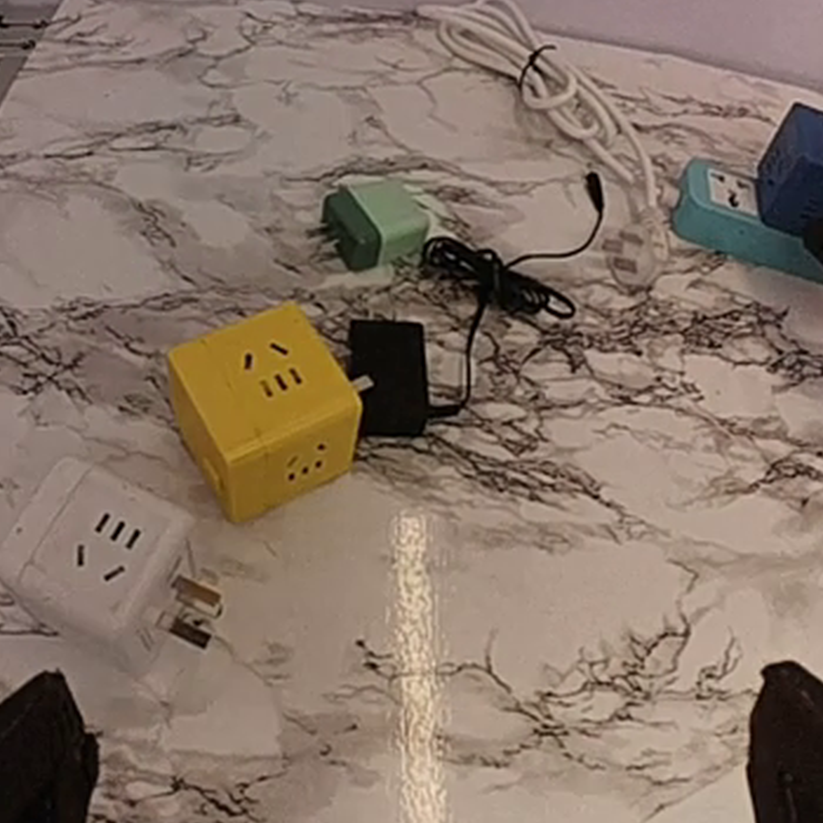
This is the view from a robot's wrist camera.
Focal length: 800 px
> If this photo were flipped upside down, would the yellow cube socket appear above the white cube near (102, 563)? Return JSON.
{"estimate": "no"}
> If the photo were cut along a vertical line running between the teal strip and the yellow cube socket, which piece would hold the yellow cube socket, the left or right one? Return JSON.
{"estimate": "left"}
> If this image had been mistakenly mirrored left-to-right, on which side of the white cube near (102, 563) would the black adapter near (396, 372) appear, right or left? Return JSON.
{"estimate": "left"}
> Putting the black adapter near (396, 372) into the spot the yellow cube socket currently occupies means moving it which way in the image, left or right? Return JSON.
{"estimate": "left"}
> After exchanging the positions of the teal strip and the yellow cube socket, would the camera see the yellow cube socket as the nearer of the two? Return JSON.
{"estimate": "no"}
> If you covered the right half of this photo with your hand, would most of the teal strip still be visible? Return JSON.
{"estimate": "no"}
